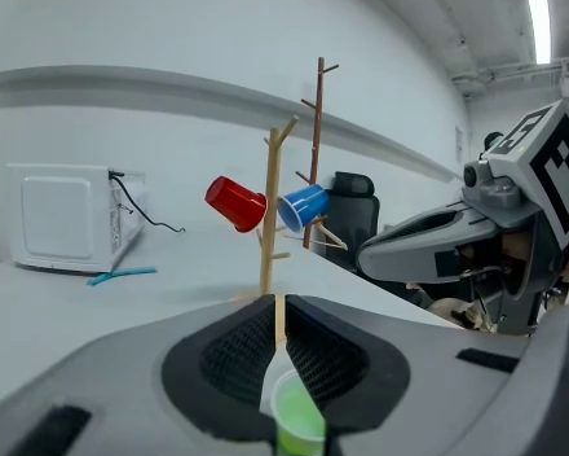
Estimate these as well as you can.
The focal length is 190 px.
Seen from the camera, the spot at pixel (338, 112) lies at a depth of 111.8 centimetres.
The estimated depth of the spot at pixel (374, 42) from the camera is 116.1 centimetres.
The camera sees the spot at pixel (298, 336) at a depth of 9.6 centimetres.
Relative to the camera, the spot at pixel (383, 172) sits at a depth of 164.4 centimetres.
The camera is separated from the spot at pixel (281, 106) by 102.6 centimetres.
